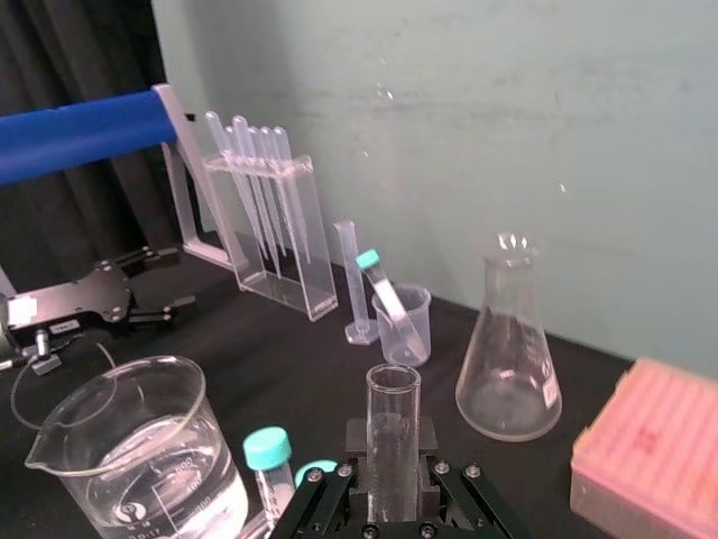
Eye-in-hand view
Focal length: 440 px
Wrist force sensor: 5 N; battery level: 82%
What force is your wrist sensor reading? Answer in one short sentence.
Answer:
My wrist force sensor reads 5 N.
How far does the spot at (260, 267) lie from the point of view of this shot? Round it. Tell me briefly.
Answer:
Close to 65cm.
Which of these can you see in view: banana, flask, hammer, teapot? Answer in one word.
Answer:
Flask
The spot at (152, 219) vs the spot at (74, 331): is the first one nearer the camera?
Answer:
no
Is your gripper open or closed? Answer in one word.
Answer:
Closed
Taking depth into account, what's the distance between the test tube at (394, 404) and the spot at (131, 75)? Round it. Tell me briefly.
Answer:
~94cm
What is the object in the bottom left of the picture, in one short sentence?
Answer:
It is a glass beaker with clear liquid in it.
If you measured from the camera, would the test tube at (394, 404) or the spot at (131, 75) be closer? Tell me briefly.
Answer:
The test tube at (394, 404), by the look of it.
